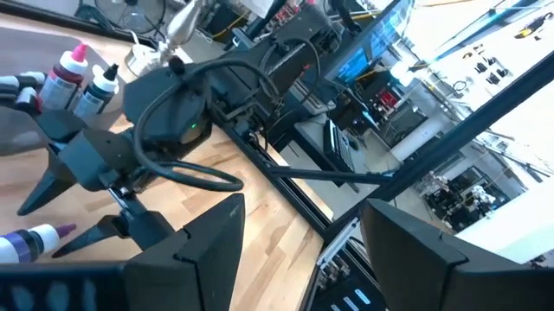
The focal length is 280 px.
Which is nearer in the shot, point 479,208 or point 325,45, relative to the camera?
point 325,45

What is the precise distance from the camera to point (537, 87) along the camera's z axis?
1.593 feet

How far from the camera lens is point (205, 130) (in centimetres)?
27.5

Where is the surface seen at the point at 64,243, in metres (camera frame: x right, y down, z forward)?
(-0.240, 0.094, 0.310)

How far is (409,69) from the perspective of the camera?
380.9 cm

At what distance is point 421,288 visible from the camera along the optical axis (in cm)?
6.9

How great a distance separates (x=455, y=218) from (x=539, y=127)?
63.77 inches

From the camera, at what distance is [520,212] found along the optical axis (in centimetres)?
322.6

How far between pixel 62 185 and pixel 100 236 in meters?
0.074

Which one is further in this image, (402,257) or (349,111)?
(349,111)

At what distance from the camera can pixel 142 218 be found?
0.286 metres

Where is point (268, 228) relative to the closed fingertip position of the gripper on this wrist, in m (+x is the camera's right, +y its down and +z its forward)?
(-0.033, 0.129, 0.485)

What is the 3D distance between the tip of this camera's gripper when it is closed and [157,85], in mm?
196

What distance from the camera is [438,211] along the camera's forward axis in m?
4.284

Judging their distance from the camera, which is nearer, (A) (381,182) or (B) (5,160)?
(B) (5,160)

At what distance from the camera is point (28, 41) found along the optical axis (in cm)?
37.7

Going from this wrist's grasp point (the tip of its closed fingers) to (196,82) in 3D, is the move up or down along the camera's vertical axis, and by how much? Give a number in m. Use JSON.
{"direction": "up", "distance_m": 0.087}

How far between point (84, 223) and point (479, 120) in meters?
0.663

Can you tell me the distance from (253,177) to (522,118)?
3.957 meters

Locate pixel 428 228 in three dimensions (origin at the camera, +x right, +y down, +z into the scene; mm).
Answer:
(41, 19, 77)

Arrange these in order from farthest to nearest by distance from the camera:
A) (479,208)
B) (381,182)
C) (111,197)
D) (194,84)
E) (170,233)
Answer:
(479,208) → (381,182) → (111,197) → (170,233) → (194,84)

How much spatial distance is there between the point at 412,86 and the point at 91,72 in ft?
13.770

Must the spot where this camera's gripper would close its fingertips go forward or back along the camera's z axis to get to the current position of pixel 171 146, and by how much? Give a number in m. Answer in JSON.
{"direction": "forward", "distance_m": 0.165}

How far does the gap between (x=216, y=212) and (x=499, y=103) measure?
610 mm

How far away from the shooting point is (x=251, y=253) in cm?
51.0

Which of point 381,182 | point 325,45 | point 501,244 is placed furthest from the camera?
point 501,244

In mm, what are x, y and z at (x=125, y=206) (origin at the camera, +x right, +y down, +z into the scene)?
(-160, 50, 291)
